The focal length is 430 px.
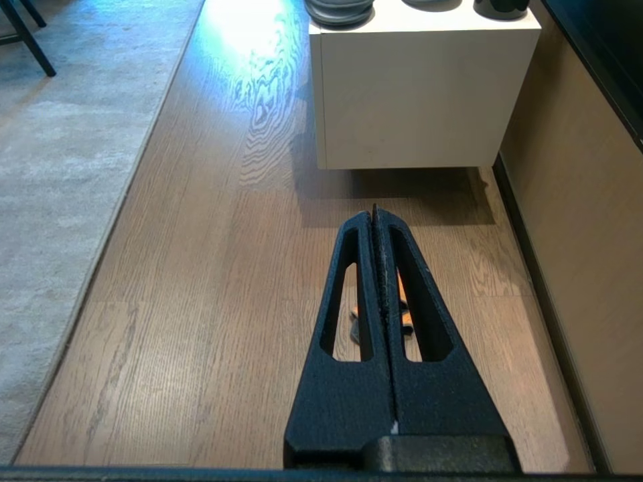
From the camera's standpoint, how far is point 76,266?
0.92 m

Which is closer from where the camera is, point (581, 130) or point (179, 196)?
point (581, 130)

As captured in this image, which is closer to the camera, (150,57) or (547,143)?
(547,143)

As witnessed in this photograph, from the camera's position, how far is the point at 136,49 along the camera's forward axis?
1490 millimetres

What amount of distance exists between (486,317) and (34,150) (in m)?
1.21

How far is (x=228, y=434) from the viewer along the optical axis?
27.86 inches

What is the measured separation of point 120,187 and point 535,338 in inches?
39.13

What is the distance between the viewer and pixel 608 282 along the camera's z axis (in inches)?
24.46

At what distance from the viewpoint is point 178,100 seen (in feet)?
4.27

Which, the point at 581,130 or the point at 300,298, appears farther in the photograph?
the point at 300,298

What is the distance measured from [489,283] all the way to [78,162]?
105.3 centimetres

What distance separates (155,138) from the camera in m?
1.19

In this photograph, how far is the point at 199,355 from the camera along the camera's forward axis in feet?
2.61

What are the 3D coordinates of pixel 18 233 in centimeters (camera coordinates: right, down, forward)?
(-69.1, -1.6, 98.7)

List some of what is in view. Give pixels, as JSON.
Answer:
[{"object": "cloth", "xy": [402, 309]}]

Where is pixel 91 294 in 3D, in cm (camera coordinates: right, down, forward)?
(-47.2, 11.0, 88.7)

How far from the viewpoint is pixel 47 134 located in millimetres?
1205

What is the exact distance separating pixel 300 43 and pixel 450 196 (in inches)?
33.70
